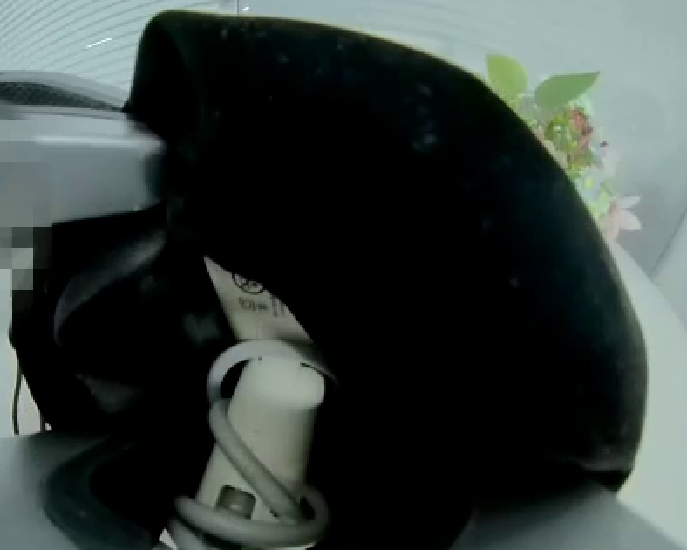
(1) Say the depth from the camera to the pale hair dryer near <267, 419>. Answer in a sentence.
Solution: The z-distance from the camera to the pale hair dryer near <267, 419> is 2.9 in.
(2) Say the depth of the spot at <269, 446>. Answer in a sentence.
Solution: The z-distance from the camera to the spot at <269, 446> is 2.8 in.
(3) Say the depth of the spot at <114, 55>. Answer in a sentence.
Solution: The z-distance from the camera to the spot at <114, 55> is 10.8 in.
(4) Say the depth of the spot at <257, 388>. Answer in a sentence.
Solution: The z-distance from the camera to the spot at <257, 388> is 3.1 in.
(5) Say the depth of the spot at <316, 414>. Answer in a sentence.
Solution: The z-distance from the camera to the spot at <316, 414> is 3.2 in.
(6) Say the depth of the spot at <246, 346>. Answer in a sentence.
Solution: The z-distance from the camera to the spot at <246, 346> is 3.2 in.
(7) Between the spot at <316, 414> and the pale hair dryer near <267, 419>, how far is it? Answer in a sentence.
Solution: The vector from the pale hair dryer near <267, 419> to the spot at <316, 414> has a length of 0.6 in.
